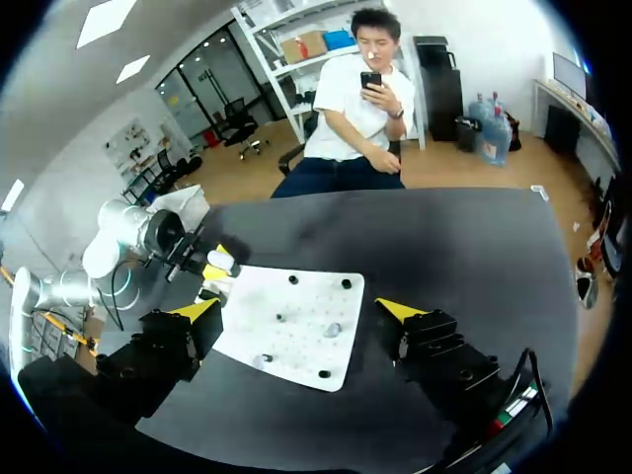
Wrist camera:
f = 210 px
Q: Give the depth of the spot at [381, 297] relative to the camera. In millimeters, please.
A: Maybe 247 millimeters.
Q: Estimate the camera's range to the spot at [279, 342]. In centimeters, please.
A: Looks like 25.0 centimeters.
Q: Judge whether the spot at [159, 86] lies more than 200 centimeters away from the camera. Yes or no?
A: yes
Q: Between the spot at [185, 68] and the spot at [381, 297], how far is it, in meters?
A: roughly 5.277 meters
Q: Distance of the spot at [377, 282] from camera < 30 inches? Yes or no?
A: yes
